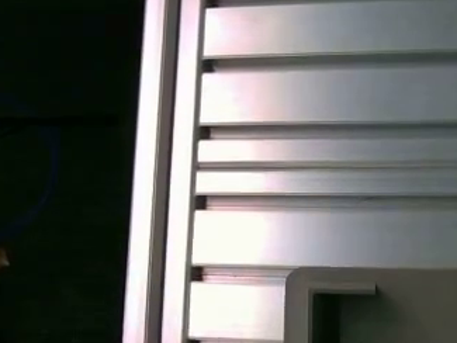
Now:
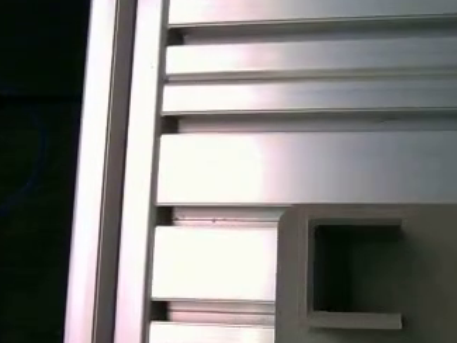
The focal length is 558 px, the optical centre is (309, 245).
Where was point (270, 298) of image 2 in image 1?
[279, 338]
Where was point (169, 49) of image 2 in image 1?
[200, 143]
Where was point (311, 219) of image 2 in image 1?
[311, 288]
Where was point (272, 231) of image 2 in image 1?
[280, 287]
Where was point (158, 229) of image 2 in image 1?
[192, 284]
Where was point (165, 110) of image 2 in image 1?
[197, 191]
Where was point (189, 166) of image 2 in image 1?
[216, 235]
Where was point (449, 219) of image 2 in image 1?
[412, 281]
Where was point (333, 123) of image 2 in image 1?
[327, 203]
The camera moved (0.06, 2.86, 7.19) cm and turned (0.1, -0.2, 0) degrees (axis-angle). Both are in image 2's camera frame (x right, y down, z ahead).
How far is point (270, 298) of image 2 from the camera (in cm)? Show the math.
In image 1: (279, 338)
Lens distortion: small
Corrected for the turn = (279, 338) rotated by (-0.1, 0.2, 0) degrees = (281, 339)
Disparity in y = 339 - 298 = 41 px
Pixels from centre = 339 - 245 = 94 px
Depth = (focal length * move down - pixels from centre * move ahead) / disparity = (558 * 2.86 - 94 * 7.19) / 41 = (1595.88 - 675.86) / 41 = 920.02 / 41 = 22.4 cm
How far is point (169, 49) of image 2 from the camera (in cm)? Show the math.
In image 1: (200, 143)
Lens distortion: small
Corrected for the turn = (200, 143) rotated by (-0.1, 0.2, 0) degrees = (202, 144)
Disparity in y = 144 - 49 = 95 px
Pixels from centre = 144 - 245 = -101 px
Depth = (focal length * move down - pixels from centre * move ahead) / disparity = (558 * 2.86 - (-101) * 7.19) / 95 = (1595.88 - (-726.19)) / 95 = 2322.07 / 95 = 24.4 cm
